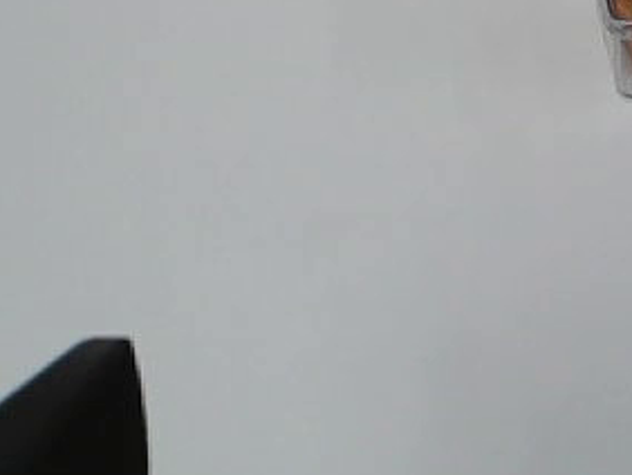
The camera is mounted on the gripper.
Question: What's the camera's distance to the spot at pixel <99, 218>?
A. 46.7 centimeters
B. 26.0 centimeters
C. 14.5 centimeters
Answer: A

Question: What's the range from the camera to the spot at pixel <191, 61>?
A. 190.5 centimeters
B. 98.6 centimeters
C. 51.0 centimeters
Answer: C

Question: distance camera the spot at pixel <119, 261>
A. 93.7 centimeters
B. 45.2 centimeters
C. 194.2 centimeters
D. 402.7 centimeters
Answer: B

Question: What distance separates the spot at pixel <489, 23> from the camera?
A. 81.2 centimeters
B. 133.9 centimeters
C. 49.2 centimeters
D. 220.8 centimeters
Answer: C

Question: If you measured from the camera, would the spot at pixel <153, 317> or the spot at pixel <32, 72> be closer?
A. the spot at pixel <153, 317>
B. the spot at pixel <32, 72>
Answer: A

Question: the camera and the spot at pixel <462, 364> less than 30 centimeters apart?
A. Yes
B. No
Answer: B

